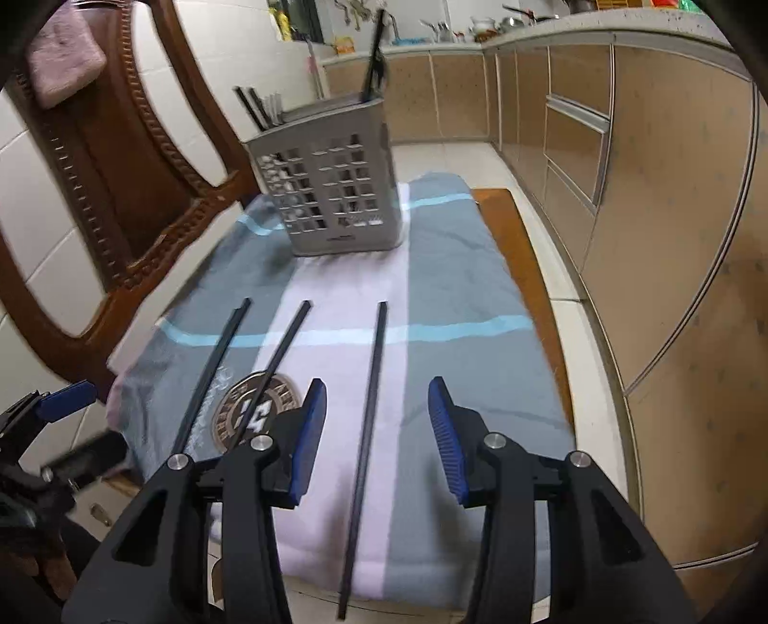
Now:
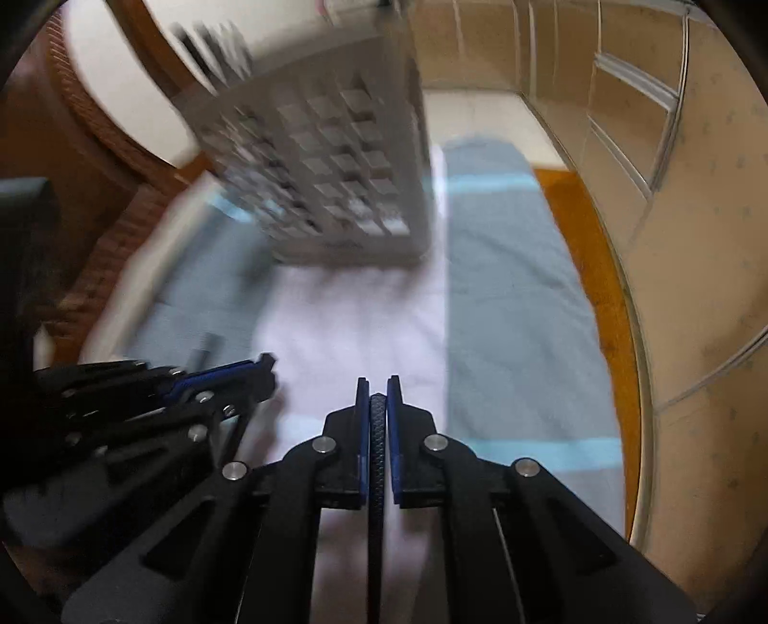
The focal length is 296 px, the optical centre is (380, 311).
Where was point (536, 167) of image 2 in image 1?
[475, 188]
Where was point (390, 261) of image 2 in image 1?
[373, 248]
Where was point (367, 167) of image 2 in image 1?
[359, 184]
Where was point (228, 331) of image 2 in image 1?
[261, 297]
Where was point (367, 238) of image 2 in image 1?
[358, 230]
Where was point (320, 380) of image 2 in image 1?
[329, 310]
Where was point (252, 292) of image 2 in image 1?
[278, 274]
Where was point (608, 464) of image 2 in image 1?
[524, 330]
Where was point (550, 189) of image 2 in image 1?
[484, 200]
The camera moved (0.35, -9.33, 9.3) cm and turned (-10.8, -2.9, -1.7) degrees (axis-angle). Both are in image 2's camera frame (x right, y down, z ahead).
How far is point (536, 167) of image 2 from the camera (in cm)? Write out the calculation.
Same point in image 1: (475, 188)
Lens distortion: too large to triangulate
Estimated depth ≈ 24.3 cm
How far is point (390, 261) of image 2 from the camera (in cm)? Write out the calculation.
Same point in image 1: (373, 248)
Lens distortion: small
Corrected for the turn = (373, 248) rotated by (10.8, 2.9, 1.7) degrees = (391, 186)
Parallax in y = 186 - 261 = -75 px
Pixels from centre = 186 - 311 = -125 px
Depth = (focal length × move down - pixels from centre × move ahead) / parallax = (296 × (-9.33) - (-125) × 9.3) / (-75) = (-2761.68 - (-1162.5)) / (-75) = -1599.18 / (-75) = 21.3 cm
